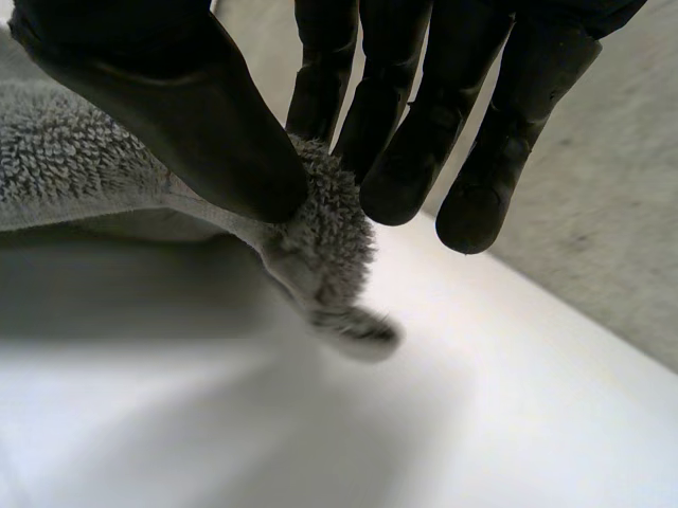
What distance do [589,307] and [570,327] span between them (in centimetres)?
6.7

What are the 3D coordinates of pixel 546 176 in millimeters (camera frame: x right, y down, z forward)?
(265, -93, 521)

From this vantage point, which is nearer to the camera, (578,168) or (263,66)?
(578,168)

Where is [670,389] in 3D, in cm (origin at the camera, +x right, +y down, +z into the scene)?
(33.7, 14.1, 41.6)

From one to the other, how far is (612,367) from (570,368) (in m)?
0.069

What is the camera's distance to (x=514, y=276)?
1.735 ft

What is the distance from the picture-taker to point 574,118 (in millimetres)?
497

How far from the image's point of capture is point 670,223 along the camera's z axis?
1.494 ft

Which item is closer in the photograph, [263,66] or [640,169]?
[640,169]

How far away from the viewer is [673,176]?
0.449m

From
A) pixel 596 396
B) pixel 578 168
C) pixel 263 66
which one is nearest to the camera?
pixel 596 396

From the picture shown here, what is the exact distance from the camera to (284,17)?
73.6cm

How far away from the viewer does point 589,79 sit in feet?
1.590

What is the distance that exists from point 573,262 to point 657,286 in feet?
0.284

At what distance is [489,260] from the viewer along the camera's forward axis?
1.785ft

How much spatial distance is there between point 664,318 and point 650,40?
12.06 inches

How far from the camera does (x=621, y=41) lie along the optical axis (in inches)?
18.29

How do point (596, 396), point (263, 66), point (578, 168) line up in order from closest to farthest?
point (596, 396) → point (578, 168) → point (263, 66)

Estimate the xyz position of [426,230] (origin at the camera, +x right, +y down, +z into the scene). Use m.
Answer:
(0.119, -0.027, 0.545)

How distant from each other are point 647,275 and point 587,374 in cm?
17.0

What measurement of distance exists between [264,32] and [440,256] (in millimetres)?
557

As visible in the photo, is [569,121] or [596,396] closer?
[596,396]

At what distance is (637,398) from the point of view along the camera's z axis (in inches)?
14.99
